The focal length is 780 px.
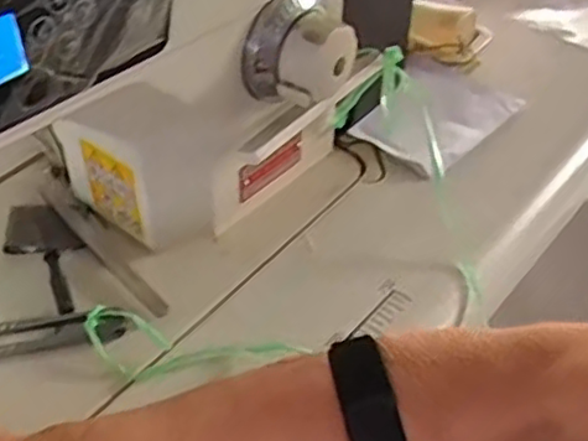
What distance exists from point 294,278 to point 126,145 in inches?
4.73

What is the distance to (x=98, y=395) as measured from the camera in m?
0.38

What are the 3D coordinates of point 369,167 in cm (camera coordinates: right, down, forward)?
(4.8, -3.3, 49.6)

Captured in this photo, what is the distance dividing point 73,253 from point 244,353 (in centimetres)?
11.9

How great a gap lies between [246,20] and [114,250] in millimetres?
150

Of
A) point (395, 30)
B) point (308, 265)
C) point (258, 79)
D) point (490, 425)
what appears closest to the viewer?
point (490, 425)

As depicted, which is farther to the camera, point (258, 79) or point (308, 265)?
point (308, 265)

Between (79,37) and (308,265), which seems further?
(308,265)

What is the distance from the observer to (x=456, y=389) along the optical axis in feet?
1.00

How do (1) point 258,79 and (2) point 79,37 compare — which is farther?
(1) point 258,79

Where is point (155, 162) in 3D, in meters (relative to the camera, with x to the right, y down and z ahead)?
(-0.073, -0.030, 0.408)

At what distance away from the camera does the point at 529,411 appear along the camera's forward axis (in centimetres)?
29.4

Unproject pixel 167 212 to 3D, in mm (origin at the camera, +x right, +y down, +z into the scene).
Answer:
(-70, -4, 433)

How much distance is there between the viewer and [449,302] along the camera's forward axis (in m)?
0.43

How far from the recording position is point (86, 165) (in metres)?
0.44

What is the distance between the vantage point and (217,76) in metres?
0.40

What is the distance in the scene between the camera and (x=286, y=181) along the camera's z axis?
0.49 meters

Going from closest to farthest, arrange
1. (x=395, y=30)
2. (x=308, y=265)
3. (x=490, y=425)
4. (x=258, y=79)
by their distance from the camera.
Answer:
(x=490, y=425), (x=258, y=79), (x=308, y=265), (x=395, y=30)

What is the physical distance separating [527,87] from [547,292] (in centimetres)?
22.2

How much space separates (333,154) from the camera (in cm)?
51.1

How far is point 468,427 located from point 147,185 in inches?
8.29

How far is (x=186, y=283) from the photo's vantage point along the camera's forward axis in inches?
16.90

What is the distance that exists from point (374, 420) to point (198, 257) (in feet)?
0.56
